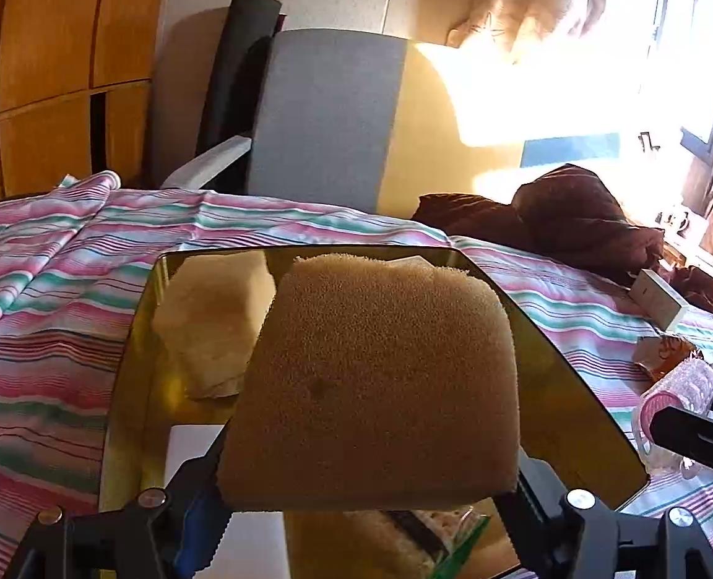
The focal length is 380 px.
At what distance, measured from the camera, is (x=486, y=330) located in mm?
91

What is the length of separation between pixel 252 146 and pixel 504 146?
673 millimetres

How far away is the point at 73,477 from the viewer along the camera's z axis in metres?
0.146

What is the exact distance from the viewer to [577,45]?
2.857ft

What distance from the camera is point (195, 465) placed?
0.266 ft

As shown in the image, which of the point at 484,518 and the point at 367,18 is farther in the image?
the point at 367,18

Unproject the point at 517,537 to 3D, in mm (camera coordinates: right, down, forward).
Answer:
(38, 58, 70)

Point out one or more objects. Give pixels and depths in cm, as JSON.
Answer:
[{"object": "white block", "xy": [243, 555], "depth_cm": 12.6}, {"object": "yellow-brown sponge", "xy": [379, 381], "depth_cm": 8.4}, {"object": "snack packet", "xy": [416, 548], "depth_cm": 13.6}, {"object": "gold box", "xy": [577, 381], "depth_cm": 20.4}]

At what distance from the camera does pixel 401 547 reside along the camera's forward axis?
0.448ft

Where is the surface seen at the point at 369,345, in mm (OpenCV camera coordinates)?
(3, 13, 89)

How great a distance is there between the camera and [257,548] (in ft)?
0.425

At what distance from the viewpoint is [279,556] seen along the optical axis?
128 millimetres

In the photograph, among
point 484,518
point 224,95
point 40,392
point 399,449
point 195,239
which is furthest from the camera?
point 224,95

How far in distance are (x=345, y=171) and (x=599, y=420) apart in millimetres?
878

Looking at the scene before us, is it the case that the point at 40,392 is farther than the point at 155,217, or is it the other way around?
the point at 155,217

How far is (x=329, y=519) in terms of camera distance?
16.2cm

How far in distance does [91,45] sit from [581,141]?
1.379 metres

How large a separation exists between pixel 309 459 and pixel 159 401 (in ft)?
0.576
